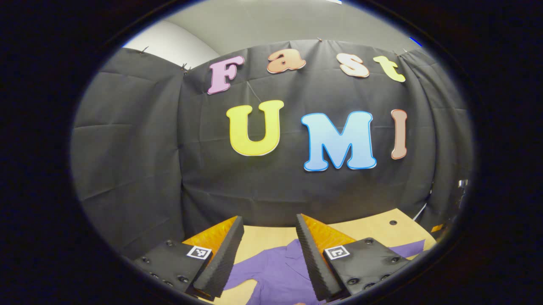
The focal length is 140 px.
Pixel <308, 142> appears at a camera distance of 0.68 metres.
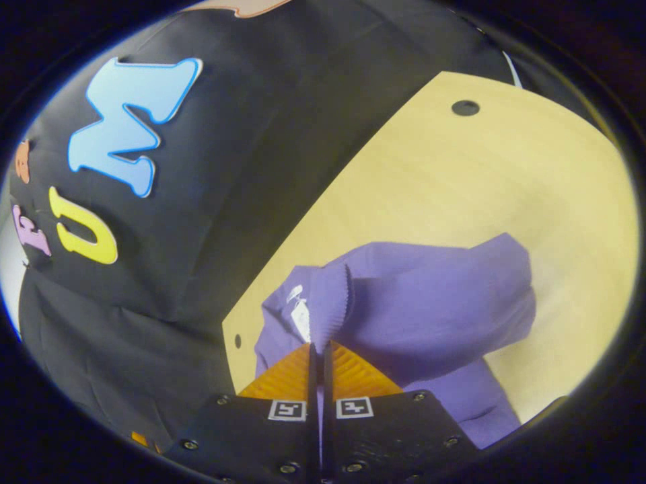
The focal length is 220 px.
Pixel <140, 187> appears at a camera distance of 0.33 metres.
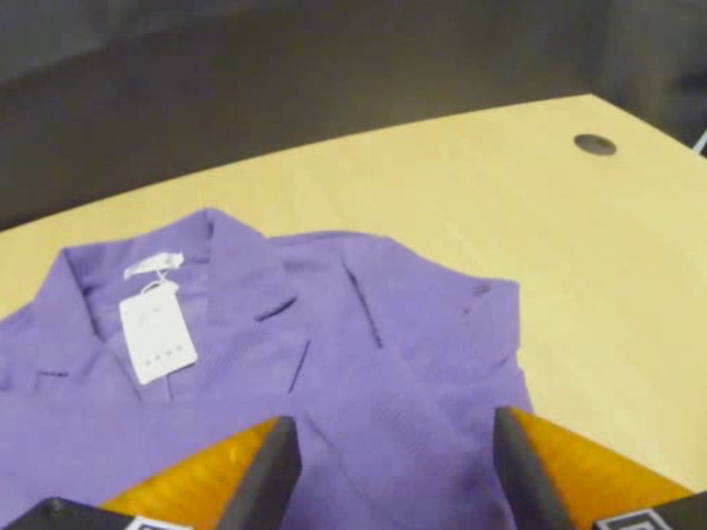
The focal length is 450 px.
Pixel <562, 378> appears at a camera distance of 0.23 metres.
